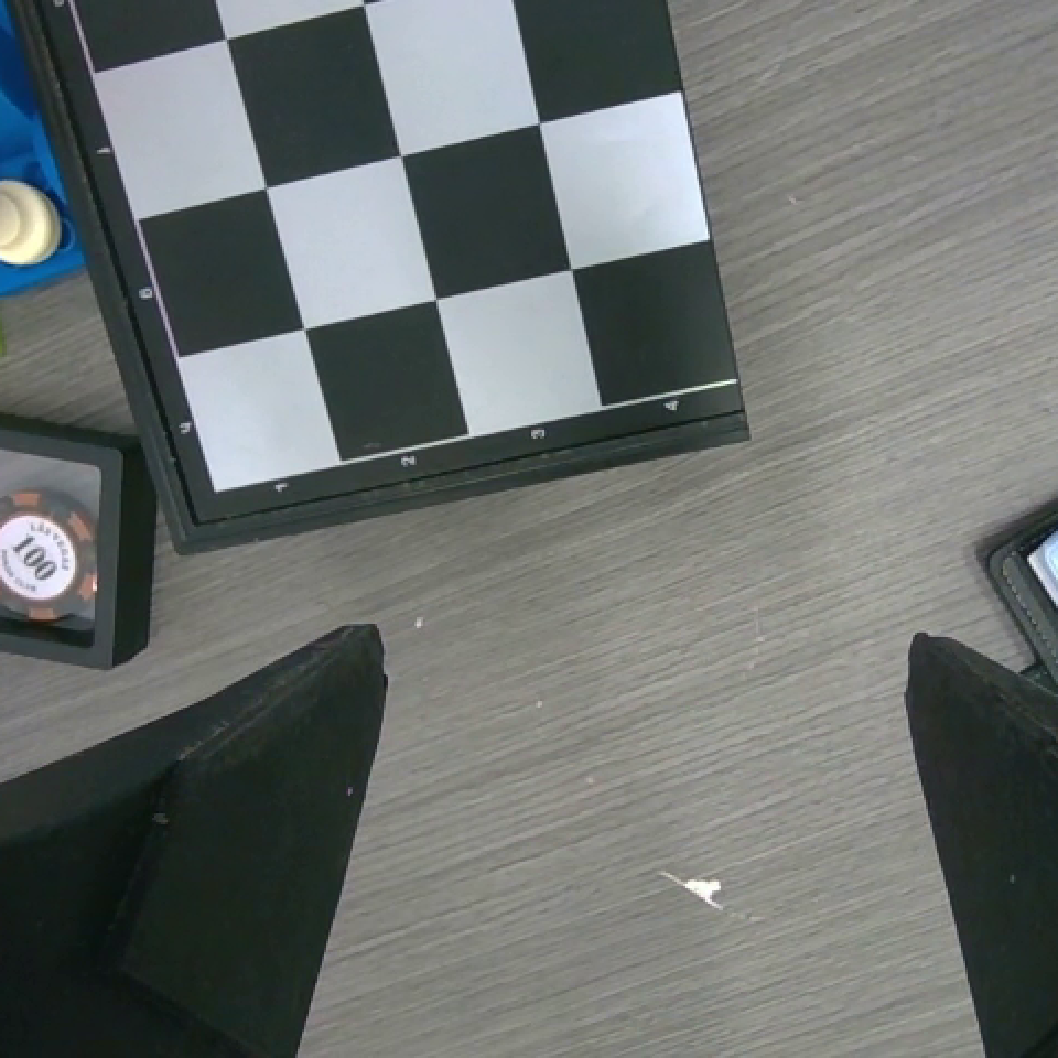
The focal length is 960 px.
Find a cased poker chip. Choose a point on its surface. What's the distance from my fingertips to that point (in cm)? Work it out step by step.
Where the fingertips would meet: at (638, 649), depth ≈ 14.9 cm
Cased poker chip: at (31, 530), depth ≈ 28.9 cm
Forward = object depth − fingertip depth = 28.9 − 14.9 = 14.0 cm
Right of the fingertips ≈ -18.9 cm
Down from the fingertips ≈ -1.9 cm
Total distance = √(forward² + right² + down²) = √(14.0² + (-18.9)² + (-1.9)²) = 23.6 cm
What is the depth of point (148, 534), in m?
0.295
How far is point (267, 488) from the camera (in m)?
0.255
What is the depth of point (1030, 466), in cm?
28.3
